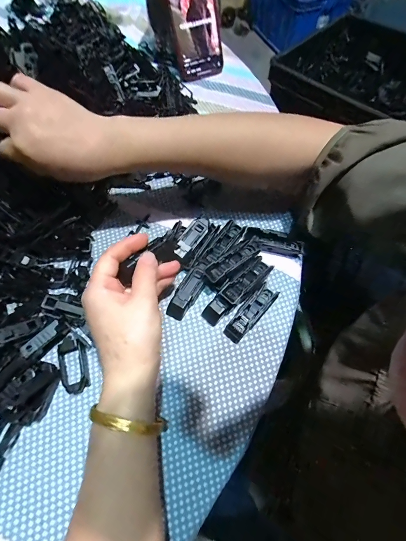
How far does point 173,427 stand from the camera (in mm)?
251

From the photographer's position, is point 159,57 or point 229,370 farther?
point 159,57

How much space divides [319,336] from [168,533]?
1.352 feet

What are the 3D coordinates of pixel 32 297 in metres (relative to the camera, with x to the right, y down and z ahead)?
(-0.171, 0.027, 0.287)

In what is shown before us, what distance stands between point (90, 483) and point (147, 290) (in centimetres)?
13.1

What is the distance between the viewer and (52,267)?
0.309 m

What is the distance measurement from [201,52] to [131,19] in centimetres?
18.2

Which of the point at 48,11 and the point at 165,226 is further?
the point at 48,11

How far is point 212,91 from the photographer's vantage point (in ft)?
1.493

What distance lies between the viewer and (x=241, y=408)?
0.258m

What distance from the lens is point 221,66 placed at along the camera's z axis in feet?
1.542

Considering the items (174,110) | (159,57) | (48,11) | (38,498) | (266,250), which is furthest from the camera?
(48,11)

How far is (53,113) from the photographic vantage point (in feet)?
0.806

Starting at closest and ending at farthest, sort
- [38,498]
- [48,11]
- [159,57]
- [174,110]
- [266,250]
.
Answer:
[38,498]
[266,250]
[174,110]
[159,57]
[48,11]

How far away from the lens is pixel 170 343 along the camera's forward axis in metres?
0.281

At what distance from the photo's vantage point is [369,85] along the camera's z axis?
0.888 metres

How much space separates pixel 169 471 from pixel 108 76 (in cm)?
40.2

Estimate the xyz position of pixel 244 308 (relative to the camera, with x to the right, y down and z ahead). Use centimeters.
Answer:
(4.1, 3.8, 28.6)

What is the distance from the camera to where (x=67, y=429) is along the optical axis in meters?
0.251

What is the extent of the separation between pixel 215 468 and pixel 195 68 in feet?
1.780

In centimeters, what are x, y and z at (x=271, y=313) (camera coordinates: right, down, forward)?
(7.1, 4.5, 29.4)

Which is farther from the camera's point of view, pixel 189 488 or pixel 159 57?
pixel 159 57

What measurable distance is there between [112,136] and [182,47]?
298 millimetres
